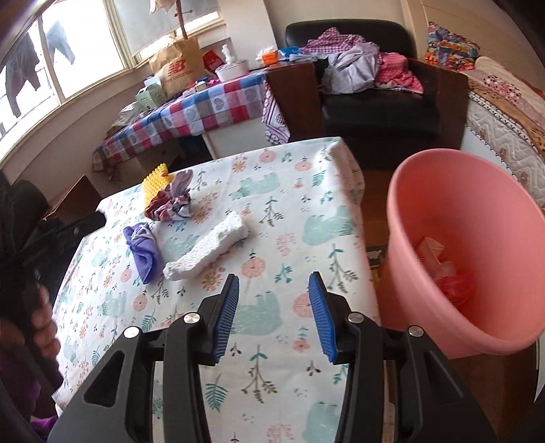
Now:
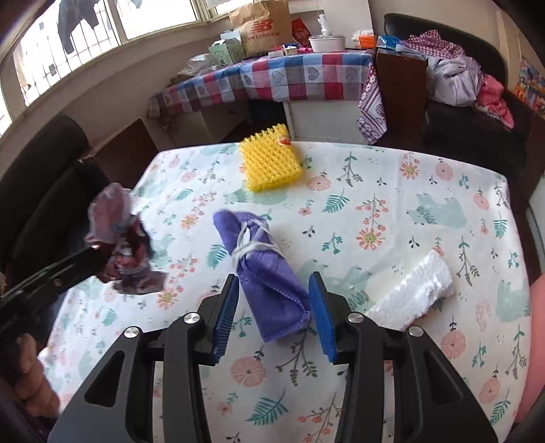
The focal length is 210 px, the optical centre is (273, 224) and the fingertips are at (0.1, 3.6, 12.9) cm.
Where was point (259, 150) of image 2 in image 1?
[150, 184]
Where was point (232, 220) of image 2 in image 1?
[131, 227]
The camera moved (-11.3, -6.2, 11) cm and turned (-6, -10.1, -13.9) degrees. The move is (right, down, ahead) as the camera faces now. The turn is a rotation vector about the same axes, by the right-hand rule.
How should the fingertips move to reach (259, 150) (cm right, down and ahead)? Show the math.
In image 1: (150, 184)
Lens distortion: too large to triangulate
Depth ≈ 22.4 cm
Right of the camera ≈ -1.6 cm
Down from the camera ≈ -8.3 cm
Offset = (right, down, depth) − fingertips = (-1.6, -8.3, 22.4) − (0.1, 3.6, 12.9) = (-1.7, -11.9, 9.5) cm
Between the fingers? no
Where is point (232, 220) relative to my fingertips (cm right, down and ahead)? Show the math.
In image 1: (131, 227)
Lens distortion: too large to triangulate
Depth ≈ 16.1 cm
Right of the camera = (x − centre x) × depth / focal length = (232 − 273) × 16.1 / 210 = -3.1 cm
Down from the camera = (y − centre y) × depth / focal length = (220 − 224) × 16.1 / 210 = -0.3 cm
Offset = (right, down, depth) − fingertips = (-3.1, -0.3, 16.1) − (0.1, 3.6, 12.9) = (-3.2, -3.9, 3.2) cm
Between the fingers? no
